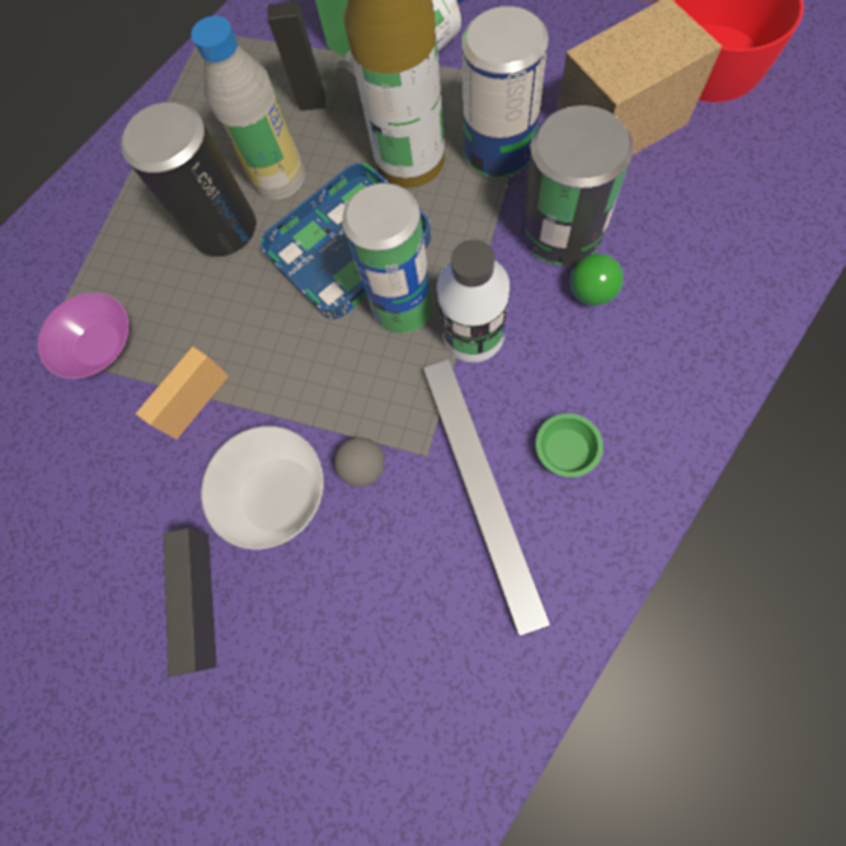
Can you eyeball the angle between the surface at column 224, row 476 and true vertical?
About 22 deg.

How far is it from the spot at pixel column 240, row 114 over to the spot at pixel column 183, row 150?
About 2.5 inches.

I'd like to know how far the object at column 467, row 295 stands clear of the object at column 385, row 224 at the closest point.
About 0.6 inches.

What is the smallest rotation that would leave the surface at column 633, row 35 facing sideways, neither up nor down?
About 90 deg.

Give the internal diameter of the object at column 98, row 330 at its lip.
About 3.2 inches.

